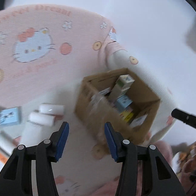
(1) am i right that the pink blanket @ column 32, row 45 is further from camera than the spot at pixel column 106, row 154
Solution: Nope.
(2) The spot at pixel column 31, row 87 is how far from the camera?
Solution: Approx. 34.1 cm.
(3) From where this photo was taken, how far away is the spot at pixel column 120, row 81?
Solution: Approx. 41.6 cm.
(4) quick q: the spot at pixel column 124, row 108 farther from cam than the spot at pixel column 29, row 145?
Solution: Yep.
